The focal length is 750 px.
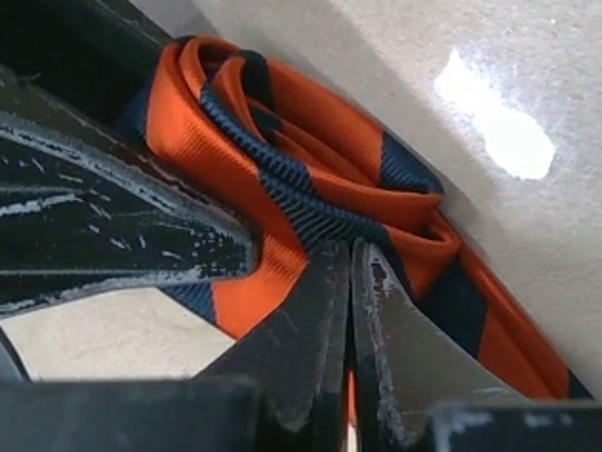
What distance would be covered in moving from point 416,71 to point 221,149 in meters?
0.051

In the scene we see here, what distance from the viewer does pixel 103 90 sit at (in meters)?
0.168

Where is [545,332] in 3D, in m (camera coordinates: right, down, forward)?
(0.051, 0.022, 0.154)

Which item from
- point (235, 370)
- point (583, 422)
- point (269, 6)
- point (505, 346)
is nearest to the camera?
point (583, 422)

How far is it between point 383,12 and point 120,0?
0.189ft

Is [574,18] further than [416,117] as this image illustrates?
No

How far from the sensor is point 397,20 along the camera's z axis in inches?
6.42

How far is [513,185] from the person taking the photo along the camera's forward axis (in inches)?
6.02

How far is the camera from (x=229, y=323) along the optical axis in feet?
0.523

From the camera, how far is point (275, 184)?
139 millimetres

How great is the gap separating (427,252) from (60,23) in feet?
0.295

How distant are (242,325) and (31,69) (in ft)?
0.238

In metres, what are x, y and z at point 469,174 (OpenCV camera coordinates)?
(0.036, -0.011, 0.158)

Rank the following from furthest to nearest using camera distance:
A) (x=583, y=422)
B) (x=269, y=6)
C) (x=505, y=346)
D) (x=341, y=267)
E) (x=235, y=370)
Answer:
(x=269, y=6)
(x=505, y=346)
(x=341, y=267)
(x=235, y=370)
(x=583, y=422)

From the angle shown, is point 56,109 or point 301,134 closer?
point 56,109

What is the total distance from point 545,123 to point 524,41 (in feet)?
0.057

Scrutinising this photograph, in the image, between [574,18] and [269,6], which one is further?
[269,6]

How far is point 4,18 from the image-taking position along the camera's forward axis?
0.520 feet

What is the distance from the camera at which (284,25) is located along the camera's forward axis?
181 millimetres

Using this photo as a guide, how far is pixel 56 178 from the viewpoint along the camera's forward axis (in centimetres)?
13.6

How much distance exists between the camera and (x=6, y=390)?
0.036 m

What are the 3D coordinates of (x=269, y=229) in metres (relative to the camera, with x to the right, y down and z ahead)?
(-0.006, 0.001, 0.148)
